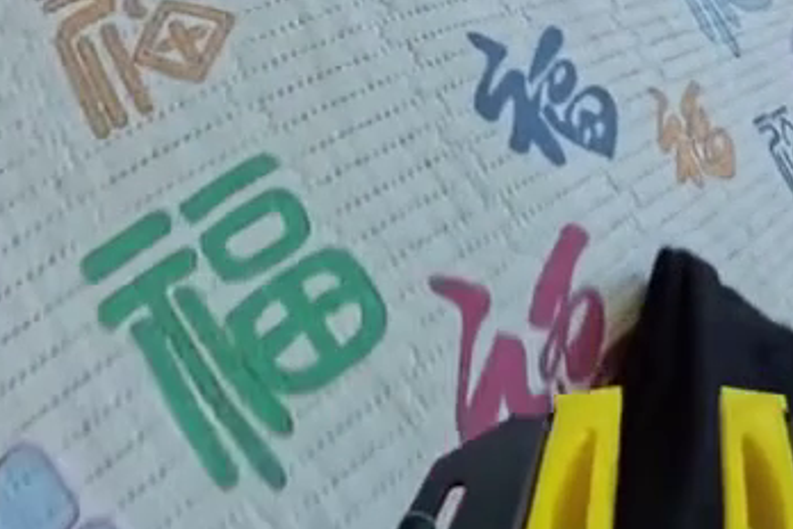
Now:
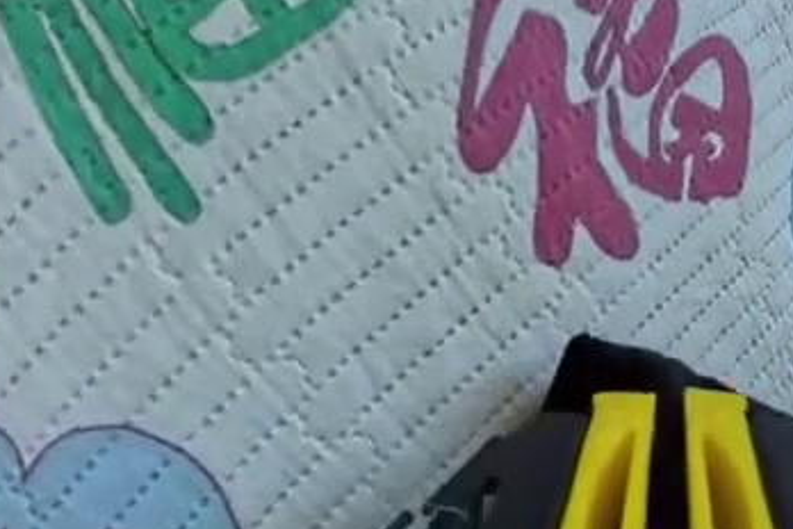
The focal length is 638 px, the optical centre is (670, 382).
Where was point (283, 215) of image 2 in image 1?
[343, 485]
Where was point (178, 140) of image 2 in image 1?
[270, 434]
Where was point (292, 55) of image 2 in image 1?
[344, 377]
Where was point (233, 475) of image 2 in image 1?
out of view
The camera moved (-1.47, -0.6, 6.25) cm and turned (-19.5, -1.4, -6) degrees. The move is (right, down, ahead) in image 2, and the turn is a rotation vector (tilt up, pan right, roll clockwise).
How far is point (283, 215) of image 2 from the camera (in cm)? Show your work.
Same point in image 1: (343, 485)
Lens distortion: too large to triangulate
Depth by eye ≈ 10.8 cm
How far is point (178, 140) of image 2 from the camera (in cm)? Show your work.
Same point in image 1: (270, 434)
Lens distortion: too large to triangulate
Depth by eye ≈ 9.2 cm
